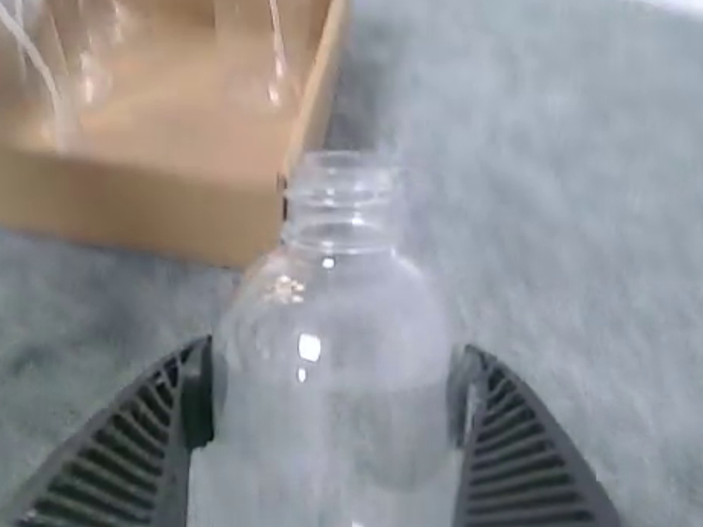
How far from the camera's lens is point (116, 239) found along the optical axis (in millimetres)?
256

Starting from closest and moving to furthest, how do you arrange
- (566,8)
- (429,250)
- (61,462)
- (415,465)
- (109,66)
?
(61,462) → (415,465) → (429,250) → (109,66) → (566,8)

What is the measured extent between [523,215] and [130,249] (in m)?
0.159

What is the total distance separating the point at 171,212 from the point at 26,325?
0.065 m

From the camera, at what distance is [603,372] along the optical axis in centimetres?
24.8

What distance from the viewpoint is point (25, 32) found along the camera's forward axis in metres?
0.223

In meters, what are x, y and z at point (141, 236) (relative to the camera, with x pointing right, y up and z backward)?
(-0.078, 0.010, -0.251)

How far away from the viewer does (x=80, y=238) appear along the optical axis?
258 mm

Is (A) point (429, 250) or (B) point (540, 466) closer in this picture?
(B) point (540, 466)

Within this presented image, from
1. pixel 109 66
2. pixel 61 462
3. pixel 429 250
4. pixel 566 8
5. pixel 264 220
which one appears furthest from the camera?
pixel 566 8

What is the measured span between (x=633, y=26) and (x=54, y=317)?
0.327m

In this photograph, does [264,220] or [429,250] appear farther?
[429,250]

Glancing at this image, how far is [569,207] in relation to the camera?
29.2 centimetres

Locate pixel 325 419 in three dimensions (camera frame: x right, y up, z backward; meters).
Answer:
(-0.004, -0.027, -0.118)

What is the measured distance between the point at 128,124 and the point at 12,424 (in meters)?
0.140

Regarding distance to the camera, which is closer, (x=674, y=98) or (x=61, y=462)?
(x=61, y=462)

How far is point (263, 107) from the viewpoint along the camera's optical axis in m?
0.317

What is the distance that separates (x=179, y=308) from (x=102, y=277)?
32mm

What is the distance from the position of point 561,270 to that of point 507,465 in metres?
0.185

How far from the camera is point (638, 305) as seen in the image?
0.872 feet

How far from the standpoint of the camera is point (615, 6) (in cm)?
38.7

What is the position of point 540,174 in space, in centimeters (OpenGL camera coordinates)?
(8.2, 3.9, -30.2)

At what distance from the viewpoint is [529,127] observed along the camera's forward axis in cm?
32.1
